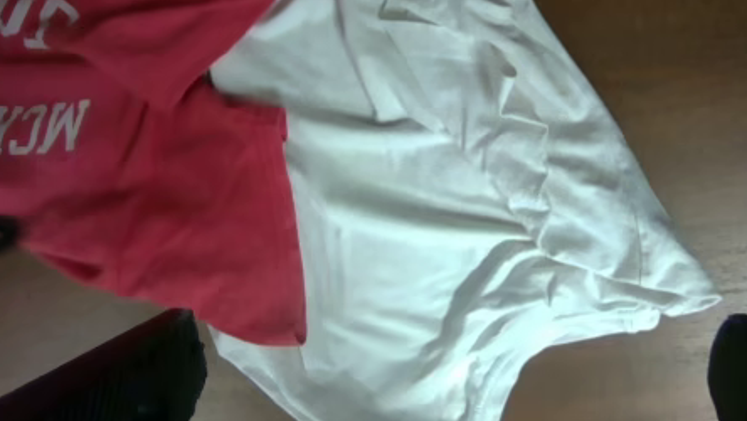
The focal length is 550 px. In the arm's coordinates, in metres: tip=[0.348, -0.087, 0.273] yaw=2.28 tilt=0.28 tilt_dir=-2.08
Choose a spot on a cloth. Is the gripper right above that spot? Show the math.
Cloth: at (492, 250)
Going straight down, the gripper lands at: (500, 125)
Gap right in the image ≈ -0.004 m
Gap up in the image ≈ -0.089 m
Image right, in the arm's axes = (cos(yaw), sin(yaw)) = (cos(2.28), sin(2.28)) = (-0.651, 0.759)
Image up, in the arm's axes = (-sin(yaw), cos(yaw)) = (-0.759, -0.651)
Move = gap right * image right + gap up * image up = -0.004 * (-0.651, 0.759) + (-0.089) * (-0.759, -0.651) = (0.070, 0.055) m
Goal = tip + move = (0.348, -0.087) + (0.070, 0.055) = (0.418, -0.032) m
Distance to move = sqrt(0.070^2 + 0.055^2) = 0.089 m
Lined up (within 0.02 m)? 0.089 >= 0.02, so no
